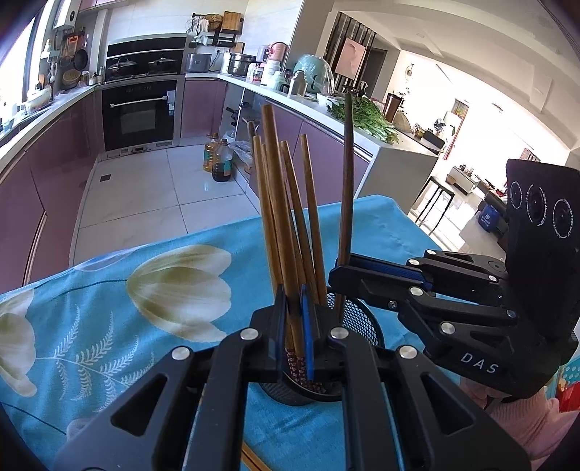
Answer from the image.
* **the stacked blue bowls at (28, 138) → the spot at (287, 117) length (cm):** no stacked blue bowls in this image
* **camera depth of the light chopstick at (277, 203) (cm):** 12
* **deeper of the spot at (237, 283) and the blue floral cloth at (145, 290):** spot at (237, 283)
